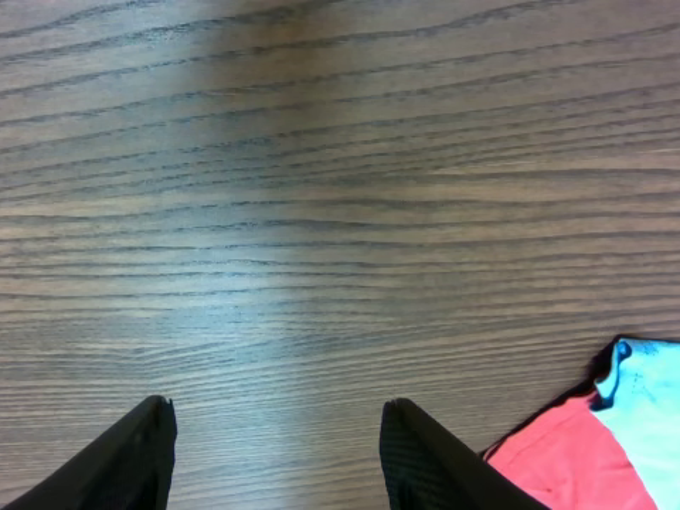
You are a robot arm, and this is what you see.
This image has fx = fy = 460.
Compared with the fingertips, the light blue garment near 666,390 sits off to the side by 17.9 centimeters right.
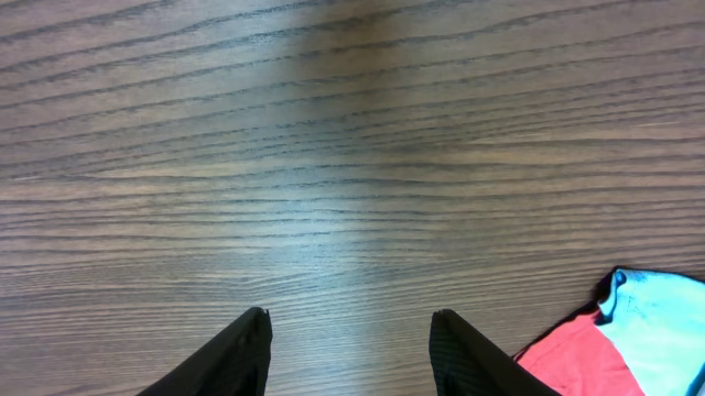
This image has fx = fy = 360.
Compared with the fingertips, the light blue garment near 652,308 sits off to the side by 17.9 centimeters right.
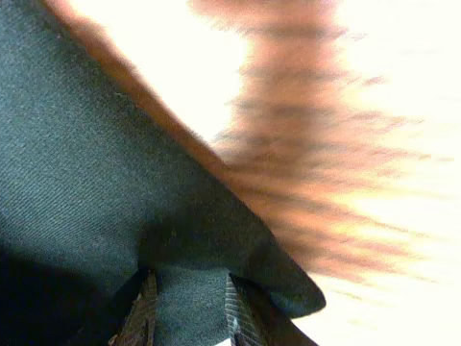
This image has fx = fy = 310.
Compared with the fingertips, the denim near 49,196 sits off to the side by 4.1 centimeters left.
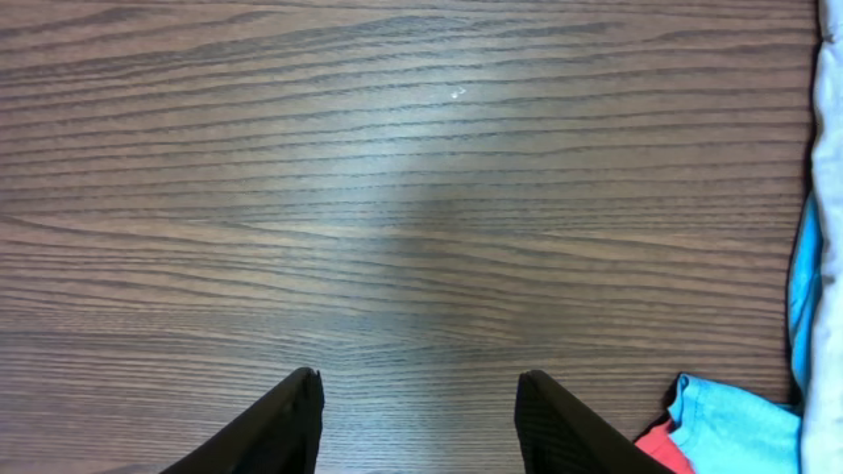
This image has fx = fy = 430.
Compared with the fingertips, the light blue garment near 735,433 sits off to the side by 19.6 centimeters right.
